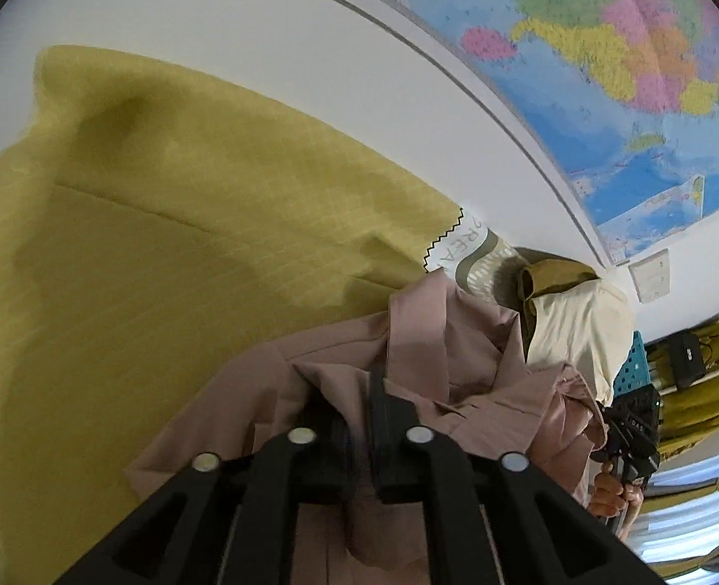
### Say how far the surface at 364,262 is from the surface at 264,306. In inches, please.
about 4.0 inches

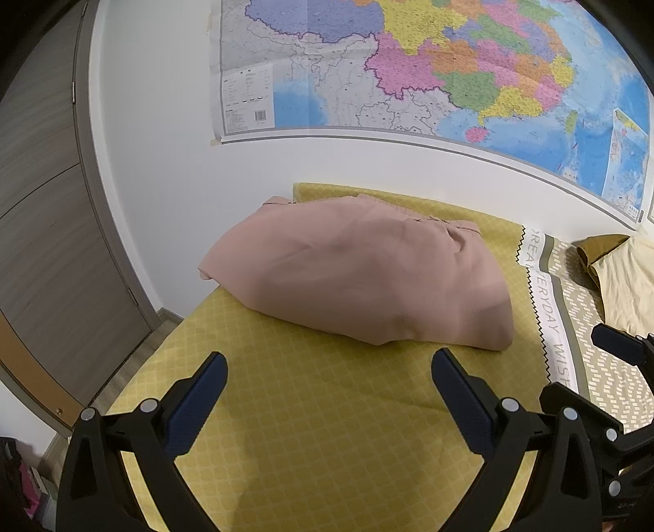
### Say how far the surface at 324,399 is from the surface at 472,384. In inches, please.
about 5.2 inches

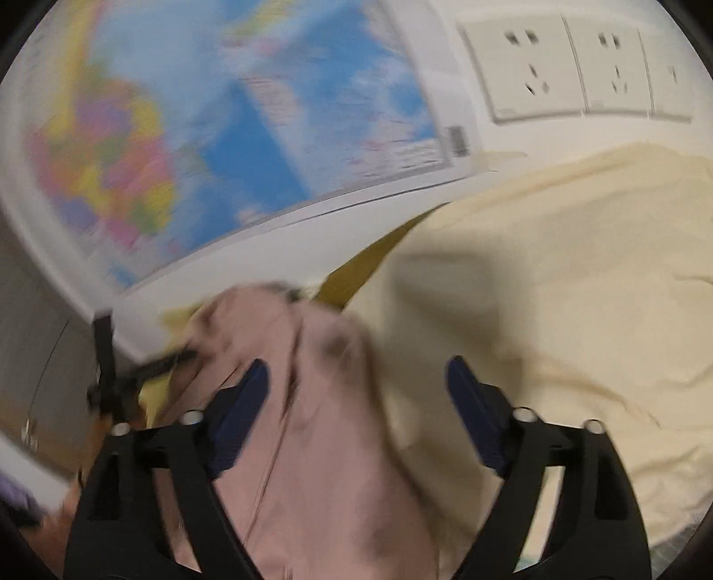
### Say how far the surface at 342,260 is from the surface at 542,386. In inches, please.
about 9.9 inches

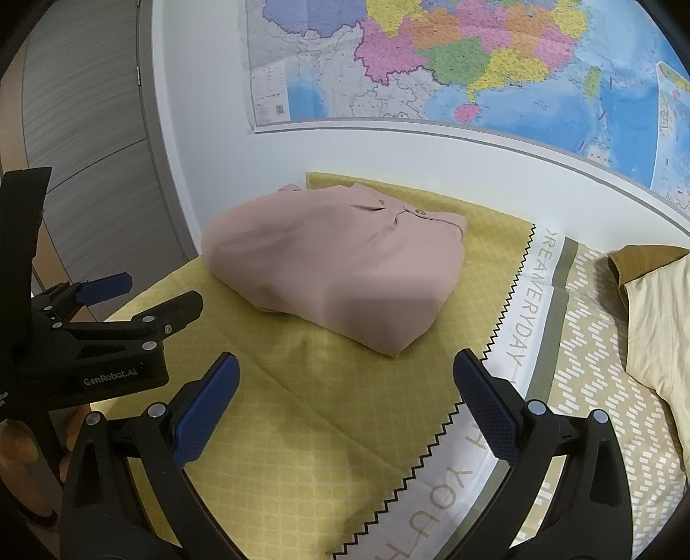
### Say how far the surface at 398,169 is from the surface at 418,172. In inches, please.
about 1.4 inches

